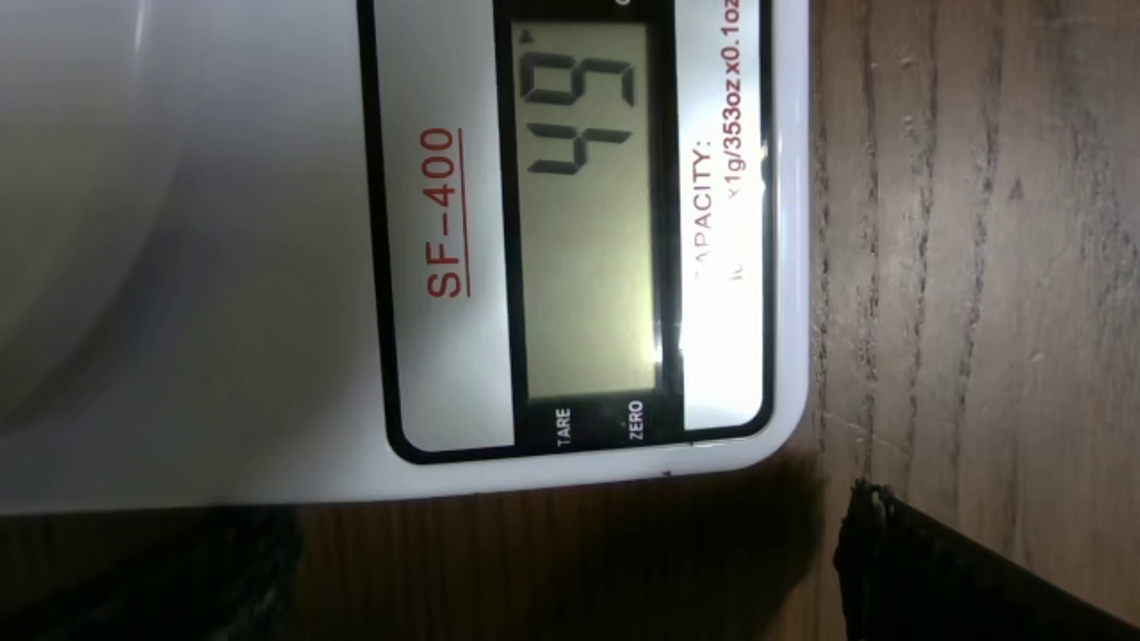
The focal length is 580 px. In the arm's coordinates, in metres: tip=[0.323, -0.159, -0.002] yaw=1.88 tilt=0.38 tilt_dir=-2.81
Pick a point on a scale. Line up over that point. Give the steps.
Scale: pixel (212, 232)
Spot straight below the gripper: (569, 508)
Offset right in the image ≈ -0.047 m
Offset up in the image ≈ 0.047 m
Image right, in the arm's axes = (cos(yaw), sin(yaw)) = (cos(1.88), sin(1.88)) = (-0.304, 0.953)
Image up, in the arm's axes = (-sin(yaw), cos(yaw)) = (-0.953, -0.304)
Move = offset right × image right + offset up × image up = -0.047 × (-0.304, 0.953) + 0.047 × (-0.953, -0.304) = (-0.031, -0.059) m
New position = tip + move = (0.323, -0.159) + (-0.031, -0.059) = (0.292, -0.218) m
Length of the move = √((-0.031)² + (-0.059)²) = 0.067 m
Lined up before moving (within 0.02 m)? 0.067 ≥ 0.02, so no
